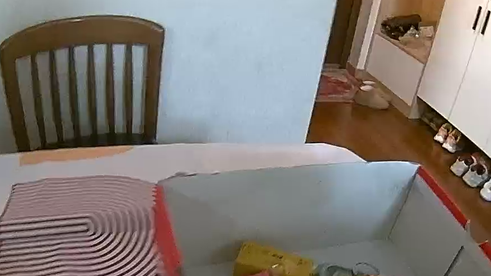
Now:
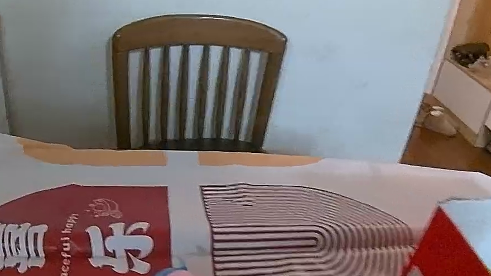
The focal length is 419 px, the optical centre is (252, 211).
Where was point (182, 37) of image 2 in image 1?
[64, 40]
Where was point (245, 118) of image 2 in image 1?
[135, 111]
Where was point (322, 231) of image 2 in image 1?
[95, 216]
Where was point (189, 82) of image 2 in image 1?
[77, 82]
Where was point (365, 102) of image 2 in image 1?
[258, 83]
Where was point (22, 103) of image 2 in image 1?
out of view
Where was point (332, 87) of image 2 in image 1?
[221, 71]
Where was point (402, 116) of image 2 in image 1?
[301, 93]
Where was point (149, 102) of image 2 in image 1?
[42, 105]
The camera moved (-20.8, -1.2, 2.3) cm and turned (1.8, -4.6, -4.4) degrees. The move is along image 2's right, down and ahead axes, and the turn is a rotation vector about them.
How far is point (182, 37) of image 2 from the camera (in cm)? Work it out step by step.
Same point in image 1: (64, 40)
Lens distortion: too large to triangulate
Depth by eye: about 99.5 cm
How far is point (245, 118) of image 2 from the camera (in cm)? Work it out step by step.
Same point in image 1: (135, 111)
Lens distortion: too large to triangulate
Depth by eye: about 121.3 cm
